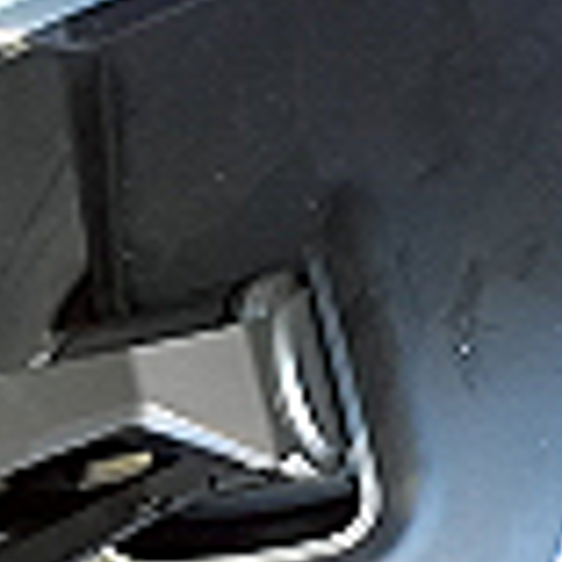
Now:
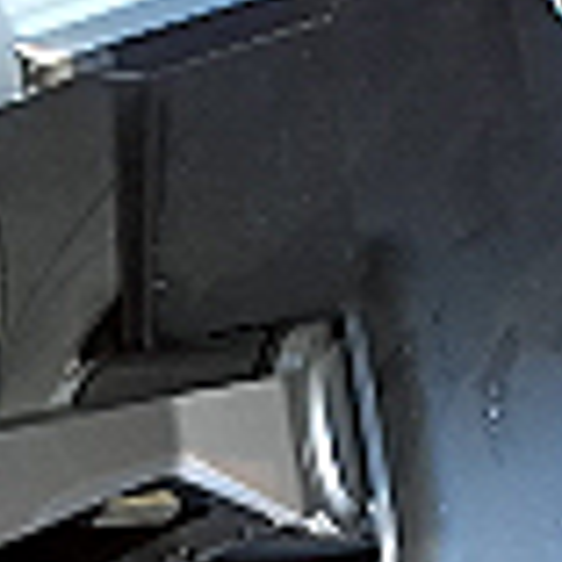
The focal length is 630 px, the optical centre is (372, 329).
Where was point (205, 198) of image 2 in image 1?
[165, 161]
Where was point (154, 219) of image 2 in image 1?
[117, 188]
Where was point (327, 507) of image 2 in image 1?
[303, 450]
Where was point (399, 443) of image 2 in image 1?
[372, 384]
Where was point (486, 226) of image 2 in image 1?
[443, 162]
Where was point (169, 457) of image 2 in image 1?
[130, 407]
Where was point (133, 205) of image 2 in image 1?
[93, 175]
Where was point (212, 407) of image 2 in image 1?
[174, 355]
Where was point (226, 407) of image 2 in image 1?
[189, 355]
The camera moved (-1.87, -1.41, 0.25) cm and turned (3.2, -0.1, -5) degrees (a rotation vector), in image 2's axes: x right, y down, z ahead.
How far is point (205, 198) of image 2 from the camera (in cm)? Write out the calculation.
In image 1: (165, 161)
Lens distortion: small
With the camera's turn undone = (165, 161) rotated by (-3.2, 0.1, 5) degrees = (183, 181)
Parallax in x = 183 - 205 = -22 px
Pixels from centre = 183 - 372 = -189 px
Depth = (focal length × move right - pixels from centre × move ahead) / parallax = (630 × (-1.87) - (-189) × 0.25) / (-22) = (-1178.1 - (-47.25)) / (-22) = -1130.85 / (-22) = 51.4 cm
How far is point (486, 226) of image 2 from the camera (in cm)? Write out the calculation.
In image 1: (443, 162)
Lens distortion: small
With the camera's turn undone = (443, 162) rotated by (-3.2, 0.1, 5) degrees = (456, 206)
Parallax in x = 456 - 486 = -30 px
Pixels from centre = 456 - 372 = 84 px
Depth = (focal length × move right - pixels from centre × move ahead) / parallax = (630 × (-1.87) - 84 × 0.25) / (-30) = (-1178.1 - 21) / (-30) = -1199.1 / (-30) = 40.0 cm
